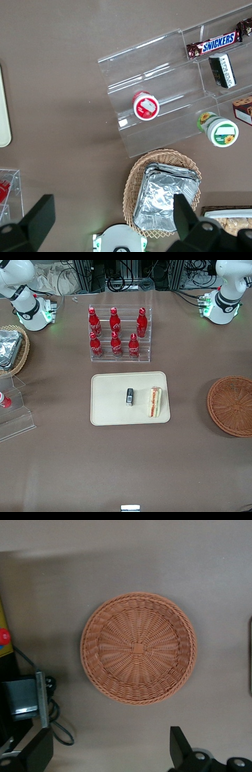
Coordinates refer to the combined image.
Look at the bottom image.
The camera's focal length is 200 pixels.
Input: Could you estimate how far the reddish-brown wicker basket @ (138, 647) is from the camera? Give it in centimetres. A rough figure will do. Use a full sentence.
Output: From the viewpoint of this photo, the reddish-brown wicker basket @ (138, 647) is 55 cm away.
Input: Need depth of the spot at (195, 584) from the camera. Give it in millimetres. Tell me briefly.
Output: The spot at (195, 584) sits 524 mm from the camera.
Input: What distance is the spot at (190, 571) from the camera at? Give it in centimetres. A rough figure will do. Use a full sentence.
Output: The camera is separated from the spot at (190, 571) by 52 cm.
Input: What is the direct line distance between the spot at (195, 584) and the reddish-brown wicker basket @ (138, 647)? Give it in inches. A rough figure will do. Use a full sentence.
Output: The vector from the spot at (195, 584) to the reddish-brown wicker basket @ (138, 647) has a length of 9 in.
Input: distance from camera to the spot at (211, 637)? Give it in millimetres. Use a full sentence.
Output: The estimated depth of the spot at (211, 637) from the camera is 552 mm.
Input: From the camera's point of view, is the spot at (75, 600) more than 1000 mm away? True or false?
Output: False
